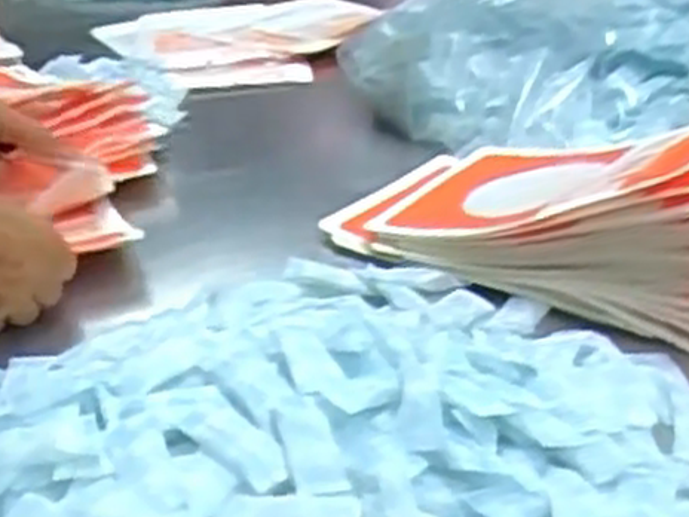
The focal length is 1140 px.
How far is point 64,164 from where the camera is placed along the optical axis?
33.72 inches

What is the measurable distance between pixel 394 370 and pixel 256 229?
29.5cm

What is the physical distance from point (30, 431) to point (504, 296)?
316 mm

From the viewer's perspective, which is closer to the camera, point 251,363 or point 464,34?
point 251,363

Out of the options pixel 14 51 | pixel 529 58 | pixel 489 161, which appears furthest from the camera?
pixel 14 51

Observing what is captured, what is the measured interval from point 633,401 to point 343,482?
6.51 inches

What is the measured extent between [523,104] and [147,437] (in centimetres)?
49.9

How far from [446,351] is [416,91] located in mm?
439

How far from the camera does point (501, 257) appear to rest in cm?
74.1

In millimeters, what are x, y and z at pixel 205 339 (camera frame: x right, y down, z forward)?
(-78, 45, 638)

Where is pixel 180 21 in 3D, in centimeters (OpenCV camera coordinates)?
(-22.2, -32.1, 154.7)

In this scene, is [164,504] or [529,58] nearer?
[164,504]

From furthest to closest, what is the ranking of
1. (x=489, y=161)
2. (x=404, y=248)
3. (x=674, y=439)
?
(x=489, y=161) → (x=404, y=248) → (x=674, y=439)

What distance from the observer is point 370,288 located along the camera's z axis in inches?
29.37

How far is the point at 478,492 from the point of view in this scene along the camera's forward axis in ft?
1.737

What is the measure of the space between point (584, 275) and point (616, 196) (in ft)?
0.189

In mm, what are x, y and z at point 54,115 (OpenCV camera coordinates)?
(-259, -128, 1017)

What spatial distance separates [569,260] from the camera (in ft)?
2.343

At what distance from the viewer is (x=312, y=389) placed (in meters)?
0.601

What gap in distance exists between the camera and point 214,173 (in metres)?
1.006

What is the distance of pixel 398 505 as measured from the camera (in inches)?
20.61

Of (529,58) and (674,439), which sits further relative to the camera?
(529,58)

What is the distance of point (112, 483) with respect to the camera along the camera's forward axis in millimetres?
537
